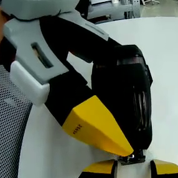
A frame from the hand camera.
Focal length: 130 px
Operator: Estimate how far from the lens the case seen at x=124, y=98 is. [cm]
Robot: 9.2 cm
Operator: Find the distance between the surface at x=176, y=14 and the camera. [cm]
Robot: 222.0 cm
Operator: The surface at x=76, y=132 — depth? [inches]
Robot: 3.0 in
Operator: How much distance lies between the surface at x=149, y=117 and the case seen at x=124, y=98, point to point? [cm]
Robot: 2.5 cm
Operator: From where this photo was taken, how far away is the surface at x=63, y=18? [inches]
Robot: 4.7 in
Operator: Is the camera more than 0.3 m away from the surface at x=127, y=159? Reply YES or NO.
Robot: NO
